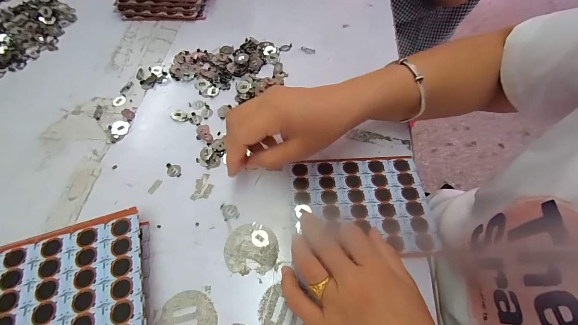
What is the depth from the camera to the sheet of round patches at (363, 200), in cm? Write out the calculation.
Opposite edges: (292, 204), (426, 204)
Physical span parallel to the image plane: about 14.7 cm
Span in the image = 426 - 292 = 134 px
Focal length: about 270 px
Distance = focal length * physical span / span in the image = 270 * 14.7 / 134 = 29.6 cm
